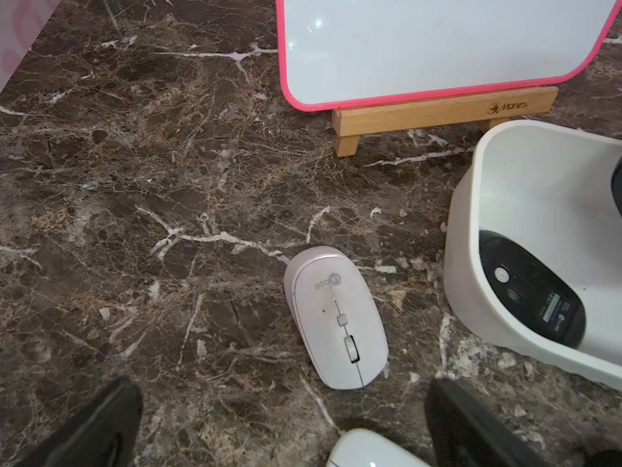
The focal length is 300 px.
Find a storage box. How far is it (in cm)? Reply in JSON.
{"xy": [465, 241], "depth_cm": 20.3}
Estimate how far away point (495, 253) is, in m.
0.22
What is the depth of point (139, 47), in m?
0.37
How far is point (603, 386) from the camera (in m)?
0.22
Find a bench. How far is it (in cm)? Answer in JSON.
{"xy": [93, 184], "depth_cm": 28.7}
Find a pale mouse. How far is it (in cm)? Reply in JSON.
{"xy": [335, 321], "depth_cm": 21.0}
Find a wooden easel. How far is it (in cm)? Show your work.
Position in the image: (441, 114)
Endpoints: (336, 133), (550, 108)
Size in the image = sqrt((550 - 336)^2 + (133 - 108)^2) = 215 px
Actual size: about 19.0 cm
Depth = focal length * actual size / size in the image = 300 * 19.0 / 215 = 26.5 cm
